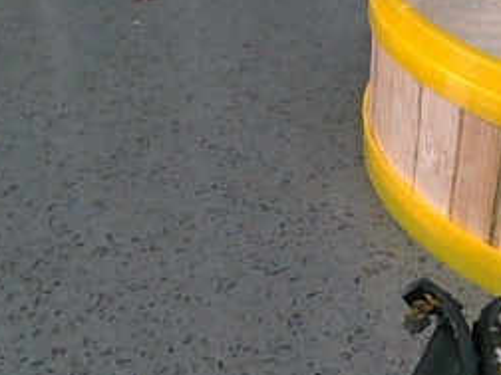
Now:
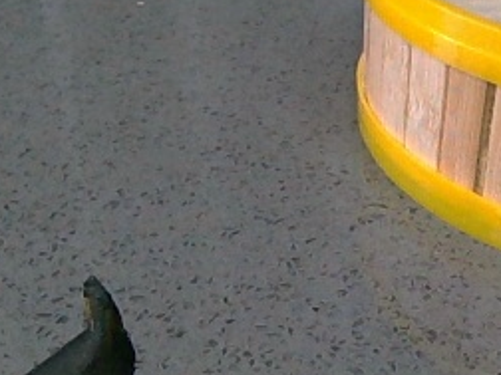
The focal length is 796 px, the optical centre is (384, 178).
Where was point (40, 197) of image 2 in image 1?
[24, 242]
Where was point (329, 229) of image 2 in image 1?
[332, 281]
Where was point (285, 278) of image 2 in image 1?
[285, 339]
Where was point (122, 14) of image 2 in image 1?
[117, 35]
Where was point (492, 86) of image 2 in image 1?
out of view
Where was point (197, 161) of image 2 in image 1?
[192, 201]
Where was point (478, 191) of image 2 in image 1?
[493, 243]
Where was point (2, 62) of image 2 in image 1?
out of view
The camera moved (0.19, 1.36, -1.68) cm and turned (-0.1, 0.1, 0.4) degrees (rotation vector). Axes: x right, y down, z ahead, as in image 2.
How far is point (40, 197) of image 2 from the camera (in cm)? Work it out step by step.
Match in image 1: (24, 242)
Lens distortion: small
Corrected for the turn = (24, 242) rotated by (0.1, -0.1, -0.4) degrees = (23, 243)
Disparity in y = 243 - 197 = 46 px
Pixels from centre = 243 - 178 = 65 px
Depth = (focal length * move down - pixels from centre * move ahead) / disparity = (796 * 1.36 - 65 * (-1.68)) / 46 = (1082.56 - (-109.2)) / 46 = 1191.76 / 46 = 25.9 cm
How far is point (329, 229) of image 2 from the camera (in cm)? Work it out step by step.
Match in image 1: (332, 281)
Lens distortion: small
Corrected for the turn = (332, 281) rotated by (0.1, -0.1, -0.4) degrees = (331, 280)
Disparity in y = 280 - 229 = 51 px
Pixels from centre = 280 - 178 = 102 px
Depth = (focal length * move down - pixels from centre * move ahead) / disparity = (796 * 1.36 - 102 * (-1.68)) / 51 = (1082.56 - (-171.36)) / 51 = 1253.92 / 51 = 24.6 cm
